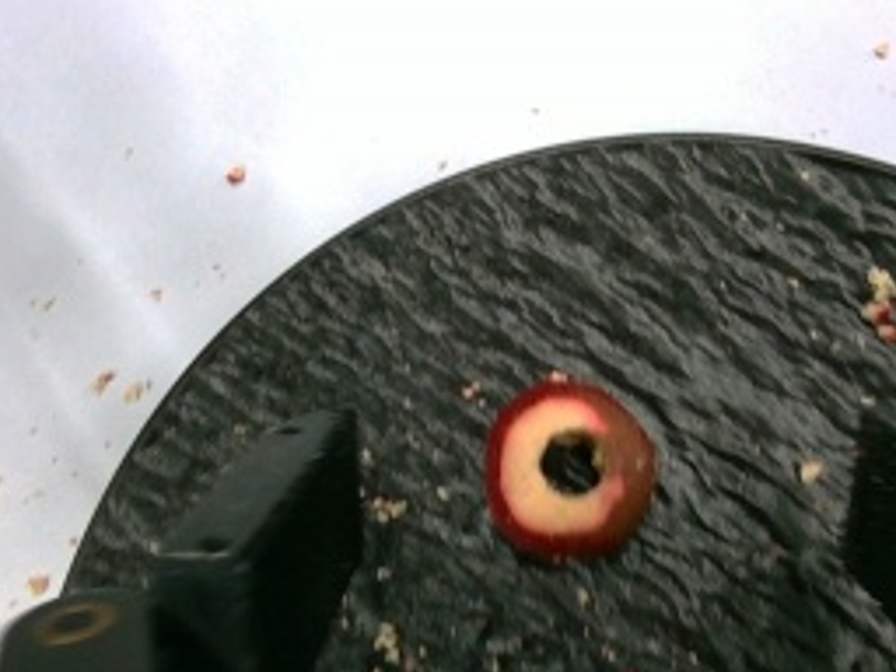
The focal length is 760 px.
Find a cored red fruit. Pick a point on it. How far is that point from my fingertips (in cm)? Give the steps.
Where the fingertips would meet: at (597, 428), depth ≈ 11.2 cm
Cored red fruit: at (572, 460), depth ≈ 12.2 cm
Forward = object depth - fingertip depth = 12.2 - 11.2 = 1.0 cm
Right of the fingertips ≈ -0.3 cm
Down from the fingertips ≈ 0.6 cm
Total distance = sqrt(forward^2 + right^2 + down^2) = sqrt(1.0^2 + (-0.3)^2 + 0.6^2) = 1.2 cm
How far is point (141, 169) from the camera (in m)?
0.176
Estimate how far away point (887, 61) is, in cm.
16.0
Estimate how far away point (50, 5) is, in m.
0.191
